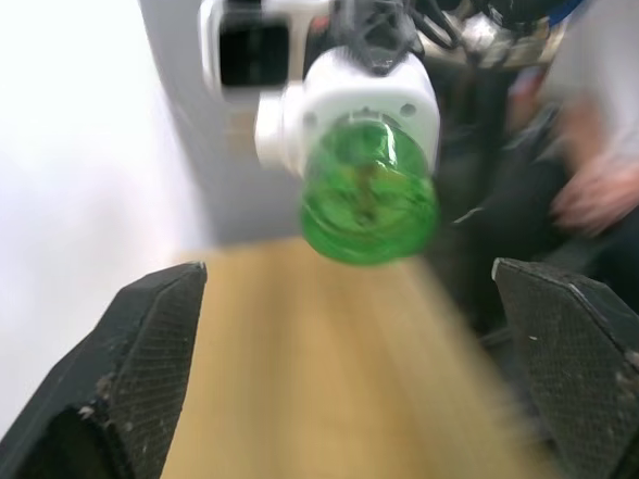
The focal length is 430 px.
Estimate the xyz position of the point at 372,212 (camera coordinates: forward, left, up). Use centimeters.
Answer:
(14.0, -1.7, 0.9)

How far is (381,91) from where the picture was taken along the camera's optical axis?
0.15 meters

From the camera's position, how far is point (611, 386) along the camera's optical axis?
65 millimetres

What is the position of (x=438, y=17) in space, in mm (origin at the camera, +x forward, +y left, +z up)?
(319, -89, 166)

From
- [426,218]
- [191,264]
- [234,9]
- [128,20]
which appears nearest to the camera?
[191,264]

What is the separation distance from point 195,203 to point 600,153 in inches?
31.94

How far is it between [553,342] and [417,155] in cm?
8.0

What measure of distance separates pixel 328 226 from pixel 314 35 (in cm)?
13.9

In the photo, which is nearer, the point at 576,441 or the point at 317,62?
the point at 576,441

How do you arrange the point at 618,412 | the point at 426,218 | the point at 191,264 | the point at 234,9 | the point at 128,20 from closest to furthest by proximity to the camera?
the point at 618,412 → the point at 191,264 → the point at 426,218 → the point at 234,9 → the point at 128,20

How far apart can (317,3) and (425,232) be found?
6.13 inches

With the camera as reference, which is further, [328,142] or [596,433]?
[328,142]

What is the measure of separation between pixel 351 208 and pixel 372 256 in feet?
0.07

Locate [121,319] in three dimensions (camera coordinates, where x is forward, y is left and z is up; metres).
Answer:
(0.069, 0.032, -0.013)

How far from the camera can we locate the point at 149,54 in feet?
2.08

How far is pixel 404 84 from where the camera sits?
5.84 inches

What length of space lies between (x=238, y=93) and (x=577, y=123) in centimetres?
90.0

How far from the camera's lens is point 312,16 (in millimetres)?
231

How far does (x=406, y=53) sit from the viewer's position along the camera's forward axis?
0.16 meters

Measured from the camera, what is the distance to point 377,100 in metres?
0.15

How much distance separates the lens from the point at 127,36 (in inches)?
22.32

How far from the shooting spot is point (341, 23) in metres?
0.17

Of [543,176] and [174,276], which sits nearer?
[174,276]
